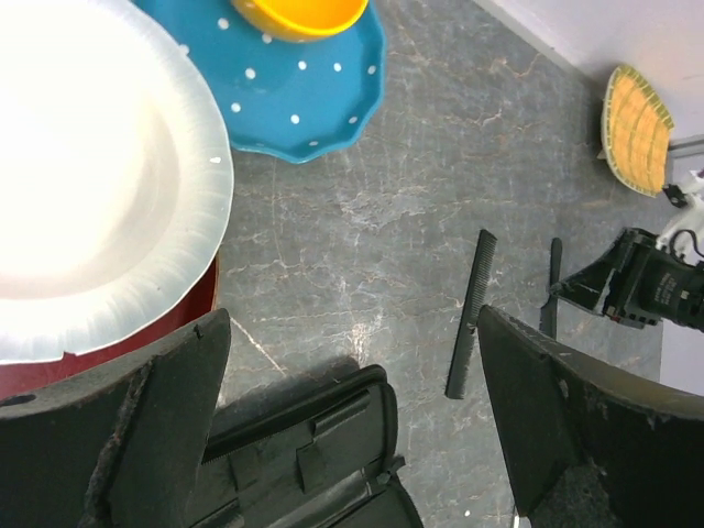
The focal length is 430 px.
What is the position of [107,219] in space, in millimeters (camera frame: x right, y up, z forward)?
(-150, 28, 256)

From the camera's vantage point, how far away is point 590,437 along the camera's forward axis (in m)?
0.078

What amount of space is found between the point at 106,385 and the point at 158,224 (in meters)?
0.199

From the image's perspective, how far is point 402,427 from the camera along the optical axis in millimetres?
409

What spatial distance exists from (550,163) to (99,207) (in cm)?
50.7

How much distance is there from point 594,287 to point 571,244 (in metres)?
0.115

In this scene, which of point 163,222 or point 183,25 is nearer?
point 163,222

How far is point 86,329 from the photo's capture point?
0.749 ft

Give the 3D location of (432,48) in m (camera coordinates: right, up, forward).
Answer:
(0.075, 0.219, 0.434)

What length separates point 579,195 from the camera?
1.928 feet

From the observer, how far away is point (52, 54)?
23.5 centimetres

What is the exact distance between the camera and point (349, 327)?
14.81 inches

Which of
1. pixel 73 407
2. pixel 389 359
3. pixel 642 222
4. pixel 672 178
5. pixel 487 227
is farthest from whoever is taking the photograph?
pixel 672 178

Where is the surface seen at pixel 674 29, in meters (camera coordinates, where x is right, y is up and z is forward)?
(0.386, 0.288, 0.522)

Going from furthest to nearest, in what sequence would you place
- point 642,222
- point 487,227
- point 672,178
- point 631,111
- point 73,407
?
1. point 672,178
2. point 642,222
3. point 631,111
4. point 487,227
5. point 73,407

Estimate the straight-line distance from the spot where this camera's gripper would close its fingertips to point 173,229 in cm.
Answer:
16.4

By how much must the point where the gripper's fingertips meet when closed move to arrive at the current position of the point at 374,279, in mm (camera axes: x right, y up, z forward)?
(16, 5, 243)

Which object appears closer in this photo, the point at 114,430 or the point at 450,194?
the point at 114,430

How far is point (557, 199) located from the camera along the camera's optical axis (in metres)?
0.558

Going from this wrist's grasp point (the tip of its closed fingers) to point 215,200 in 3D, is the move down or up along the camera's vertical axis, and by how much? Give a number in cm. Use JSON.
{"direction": "up", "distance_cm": 5.9}

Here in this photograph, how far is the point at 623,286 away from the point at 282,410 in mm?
364

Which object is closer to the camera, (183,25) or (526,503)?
(526,503)

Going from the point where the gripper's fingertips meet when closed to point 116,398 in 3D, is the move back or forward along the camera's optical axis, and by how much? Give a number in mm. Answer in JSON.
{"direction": "back", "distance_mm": 70}

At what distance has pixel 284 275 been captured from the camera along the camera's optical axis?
34.2cm

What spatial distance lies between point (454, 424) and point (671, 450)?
420mm

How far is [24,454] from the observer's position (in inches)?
2.28

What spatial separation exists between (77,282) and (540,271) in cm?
48.6
